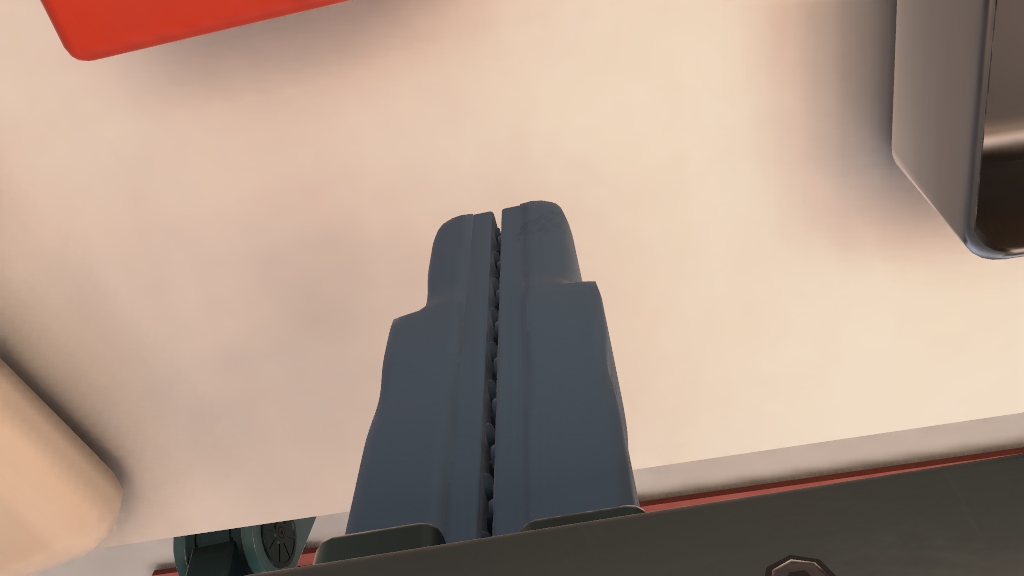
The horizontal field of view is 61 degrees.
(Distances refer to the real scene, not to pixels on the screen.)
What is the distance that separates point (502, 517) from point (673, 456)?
217 millimetres

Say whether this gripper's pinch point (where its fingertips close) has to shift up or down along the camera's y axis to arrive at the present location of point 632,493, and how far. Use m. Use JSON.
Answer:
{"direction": "down", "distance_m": 0.026}

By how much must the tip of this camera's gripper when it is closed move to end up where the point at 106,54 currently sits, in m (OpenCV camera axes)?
(-0.078, -0.040, 0.016)

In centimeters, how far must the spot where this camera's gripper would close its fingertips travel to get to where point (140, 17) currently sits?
8.3

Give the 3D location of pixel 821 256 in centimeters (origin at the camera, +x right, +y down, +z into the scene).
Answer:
(8.9, -0.9, 25.1)

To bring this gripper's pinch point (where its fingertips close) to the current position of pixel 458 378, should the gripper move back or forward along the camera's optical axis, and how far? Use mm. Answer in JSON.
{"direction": "back", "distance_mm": 45}

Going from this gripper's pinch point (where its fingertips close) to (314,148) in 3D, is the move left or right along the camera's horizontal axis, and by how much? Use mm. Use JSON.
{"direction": "left", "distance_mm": 53}

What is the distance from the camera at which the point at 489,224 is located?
0.143 metres

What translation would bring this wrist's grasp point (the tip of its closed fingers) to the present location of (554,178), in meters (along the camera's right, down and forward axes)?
(0.012, -0.025, 0.087)

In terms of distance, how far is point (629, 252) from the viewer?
0.826 feet

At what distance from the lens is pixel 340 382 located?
28.0 cm

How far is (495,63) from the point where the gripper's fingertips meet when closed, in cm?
8.8

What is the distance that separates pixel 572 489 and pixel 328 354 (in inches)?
7.81

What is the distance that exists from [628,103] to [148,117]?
12.8cm

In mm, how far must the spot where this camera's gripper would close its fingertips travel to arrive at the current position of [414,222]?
101

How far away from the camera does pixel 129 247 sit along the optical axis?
0.255 m

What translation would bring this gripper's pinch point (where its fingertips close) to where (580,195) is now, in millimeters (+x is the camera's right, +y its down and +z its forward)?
(19, -20, 90)

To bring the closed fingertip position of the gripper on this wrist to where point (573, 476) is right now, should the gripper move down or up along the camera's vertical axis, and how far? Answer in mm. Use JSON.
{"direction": "down", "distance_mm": 24}

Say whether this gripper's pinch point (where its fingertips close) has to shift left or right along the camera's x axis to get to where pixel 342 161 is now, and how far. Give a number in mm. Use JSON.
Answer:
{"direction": "left", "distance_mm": 46}

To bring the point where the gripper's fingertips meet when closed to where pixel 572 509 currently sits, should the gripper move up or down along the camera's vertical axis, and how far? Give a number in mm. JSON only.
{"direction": "down", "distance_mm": 27}
